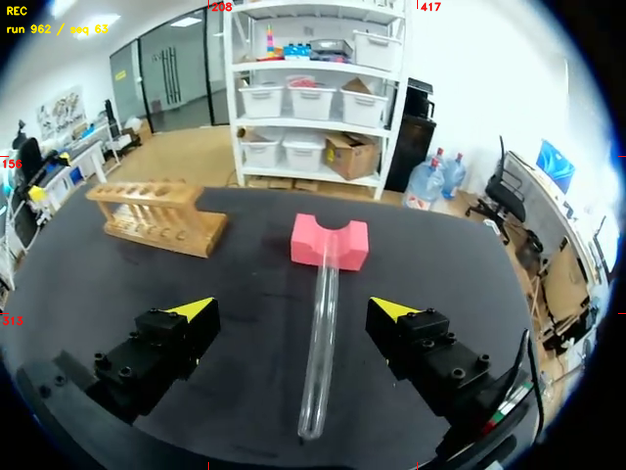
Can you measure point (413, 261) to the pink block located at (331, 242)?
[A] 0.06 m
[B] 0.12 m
[B] 0.12 m

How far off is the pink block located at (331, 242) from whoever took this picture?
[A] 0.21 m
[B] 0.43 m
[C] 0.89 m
[A] 0.21 m

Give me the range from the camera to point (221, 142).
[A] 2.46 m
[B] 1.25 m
[A] 2.46 m

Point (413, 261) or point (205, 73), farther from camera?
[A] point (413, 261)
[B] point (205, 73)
[B] point (205, 73)

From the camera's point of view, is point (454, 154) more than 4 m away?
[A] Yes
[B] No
[B] No

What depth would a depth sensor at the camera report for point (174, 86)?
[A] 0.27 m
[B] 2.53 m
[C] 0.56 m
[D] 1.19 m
[B] 2.53 m

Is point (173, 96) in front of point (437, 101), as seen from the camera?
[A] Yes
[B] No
[B] No

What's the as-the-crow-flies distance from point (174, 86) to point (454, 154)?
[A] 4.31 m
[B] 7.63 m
[A] 4.31 m

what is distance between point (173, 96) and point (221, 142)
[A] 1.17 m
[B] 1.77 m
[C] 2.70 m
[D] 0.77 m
[B] 1.77 m

